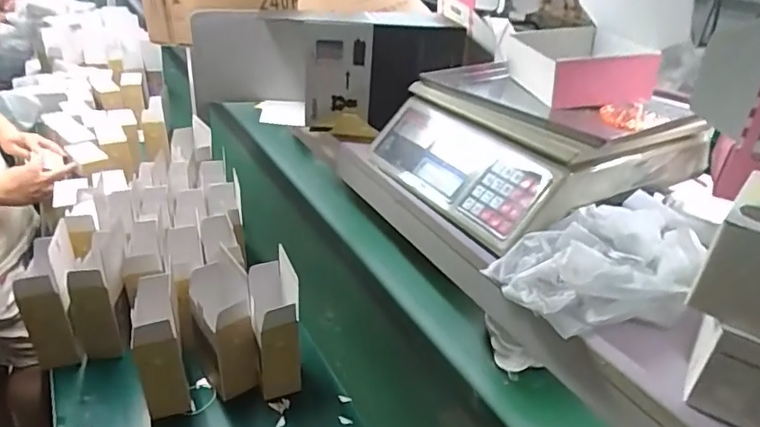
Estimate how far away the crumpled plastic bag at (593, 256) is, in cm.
47.8
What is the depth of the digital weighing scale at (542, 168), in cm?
65.4
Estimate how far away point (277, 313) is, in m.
0.88
